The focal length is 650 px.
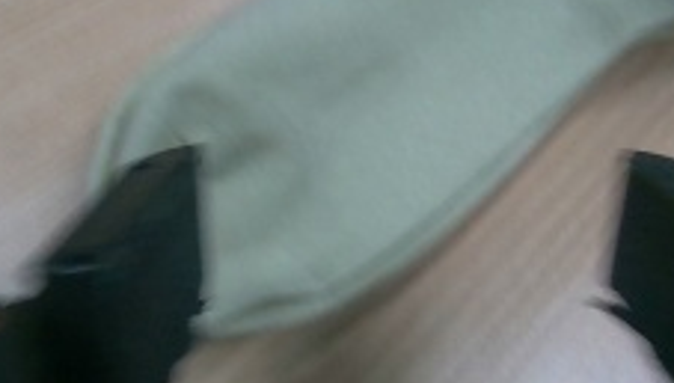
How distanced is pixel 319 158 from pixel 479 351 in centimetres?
5.7

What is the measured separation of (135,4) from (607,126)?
12.9 centimetres

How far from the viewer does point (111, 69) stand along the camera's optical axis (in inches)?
6.18

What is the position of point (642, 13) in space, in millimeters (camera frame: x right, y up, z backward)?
(89, 52, -183)

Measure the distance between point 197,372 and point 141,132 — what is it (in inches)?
2.06

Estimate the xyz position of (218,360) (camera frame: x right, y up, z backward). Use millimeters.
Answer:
(-24, -35, -134)

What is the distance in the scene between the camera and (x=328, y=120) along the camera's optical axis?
157mm

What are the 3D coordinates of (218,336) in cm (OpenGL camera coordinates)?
(-2.5, -3.0, -13.6)

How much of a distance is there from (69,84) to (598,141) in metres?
0.135

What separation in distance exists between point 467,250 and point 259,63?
0.066m

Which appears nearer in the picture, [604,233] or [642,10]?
[604,233]

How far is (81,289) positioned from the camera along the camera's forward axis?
0.066 m

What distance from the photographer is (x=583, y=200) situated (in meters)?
0.162

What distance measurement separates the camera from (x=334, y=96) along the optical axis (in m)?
0.159

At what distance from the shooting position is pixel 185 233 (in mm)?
85

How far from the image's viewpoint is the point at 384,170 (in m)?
0.157

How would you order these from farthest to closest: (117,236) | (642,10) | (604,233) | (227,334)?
1. (642,10)
2. (604,233)
3. (227,334)
4. (117,236)

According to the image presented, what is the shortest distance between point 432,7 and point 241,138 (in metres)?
0.065

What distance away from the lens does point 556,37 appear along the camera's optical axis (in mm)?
179

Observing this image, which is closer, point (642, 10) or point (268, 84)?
point (268, 84)

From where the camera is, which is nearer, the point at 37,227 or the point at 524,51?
the point at 37,227

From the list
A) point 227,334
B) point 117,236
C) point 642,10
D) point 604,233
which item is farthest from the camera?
point 642,10

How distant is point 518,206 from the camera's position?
158 millimetres
